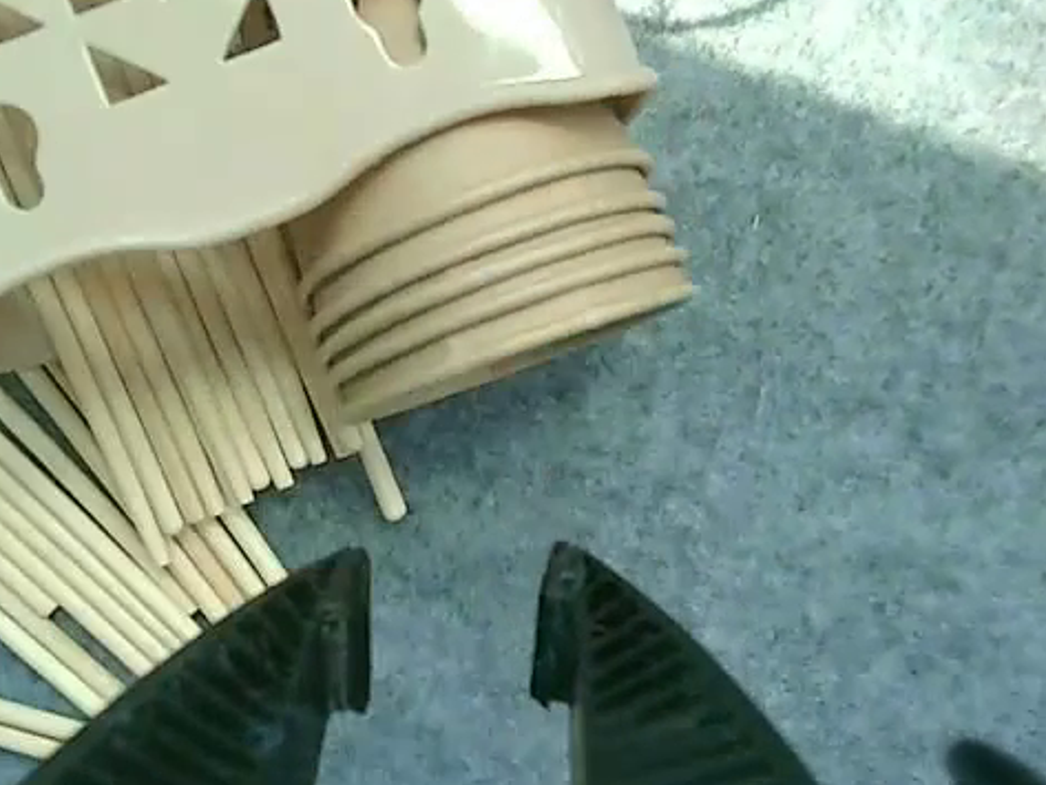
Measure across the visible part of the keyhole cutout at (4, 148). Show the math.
True size ≈ 1.6 cm
Edges: (0, 104), (10, 201)
Size in the image = √((10 - 0)² + (201 - 104)²) = 98 px
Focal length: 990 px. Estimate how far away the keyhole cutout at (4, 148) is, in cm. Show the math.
Depth = focal length × true size / size in the image = 990 × 1.6 / 98 = 16.2 cm
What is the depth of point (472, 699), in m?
0.257
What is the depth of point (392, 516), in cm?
24.6
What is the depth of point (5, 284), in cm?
16.6
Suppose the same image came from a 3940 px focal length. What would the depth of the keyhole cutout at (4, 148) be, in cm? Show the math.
Depth = focal length × true size / size in the image = 3940 × 1.6 / 98 = 64.3 cm
